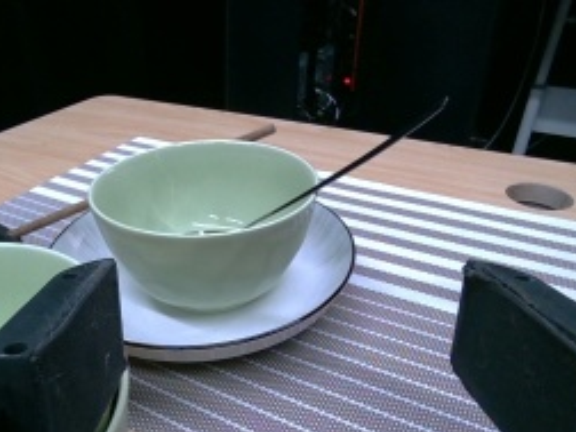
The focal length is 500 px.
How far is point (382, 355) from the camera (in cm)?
25.7
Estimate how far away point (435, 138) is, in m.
1.672
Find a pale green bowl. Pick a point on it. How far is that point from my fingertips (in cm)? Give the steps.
Where the fingertips would meet: at (286, 303), depth ≈ 11.2 cm
Pale green bowl: at (186, 188), depth ≈ 31.9 cm
Ahead = object depth - fingertip depth = 31.9 - 11.2 = 20.7 cm
Right of the fingertips ≈ -4.8 cm
Down from the fingertips ≈ -6.2 cm
Straight-line distance = √(ahead² + right² + down²) = √(20.7² + (-4.8)² + (-6.2)²) = 22.1 cm
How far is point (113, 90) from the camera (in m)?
1.462
